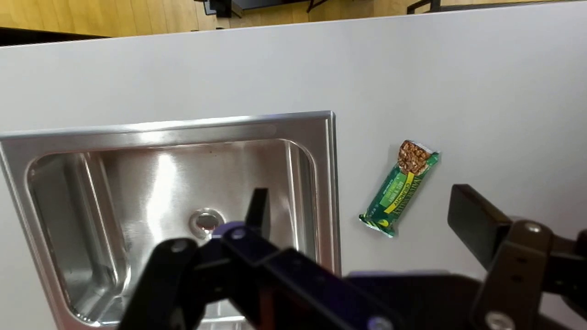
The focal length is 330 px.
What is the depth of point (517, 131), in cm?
44.6
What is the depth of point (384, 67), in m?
0.429
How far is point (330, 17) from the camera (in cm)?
123.5
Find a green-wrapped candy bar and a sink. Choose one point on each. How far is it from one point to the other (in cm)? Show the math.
Green-wrapped candy bar: at (398, 189), depth ≈ 44.7 cm
Sink: at (328, 192), depth ≈ 48.0 cm
Offset in the image plane ≈ 9.2 cm
Depth offset = 48.0 - 44.7 = 3.3 cm
Straight-line distance = √(offset in the image plane² + depth offset²) = √(9.2² + 3.3²) = 9.8 cm
